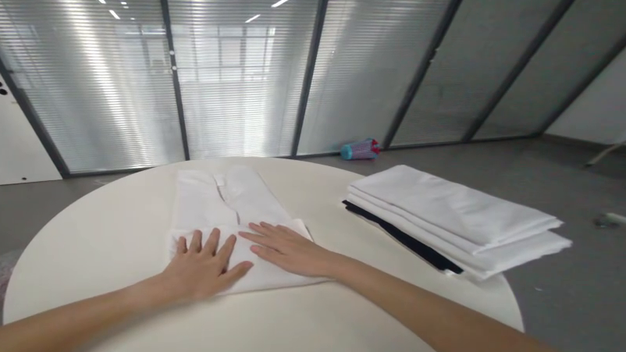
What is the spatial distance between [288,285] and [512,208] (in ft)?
1.139

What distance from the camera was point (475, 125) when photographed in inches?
159.88

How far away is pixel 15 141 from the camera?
1297mm

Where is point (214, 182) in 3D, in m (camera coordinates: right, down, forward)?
(-0.242, 0.018, 0.588)

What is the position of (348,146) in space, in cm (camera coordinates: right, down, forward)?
(30.4, -37.6, 276.1)

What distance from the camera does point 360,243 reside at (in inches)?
18.68

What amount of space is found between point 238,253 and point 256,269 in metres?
0.048

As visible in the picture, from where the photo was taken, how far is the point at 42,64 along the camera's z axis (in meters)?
2.491

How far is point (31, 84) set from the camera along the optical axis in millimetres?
2514

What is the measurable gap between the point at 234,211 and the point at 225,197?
0.234ft

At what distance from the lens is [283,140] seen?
3059 millimetres

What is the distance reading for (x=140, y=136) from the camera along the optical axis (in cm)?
459.0

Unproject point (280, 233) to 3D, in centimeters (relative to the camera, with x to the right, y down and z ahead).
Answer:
(-5.3, 13.2, 43.0)

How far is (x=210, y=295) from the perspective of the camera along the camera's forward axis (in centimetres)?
27.1

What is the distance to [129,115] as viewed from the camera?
404.7cm
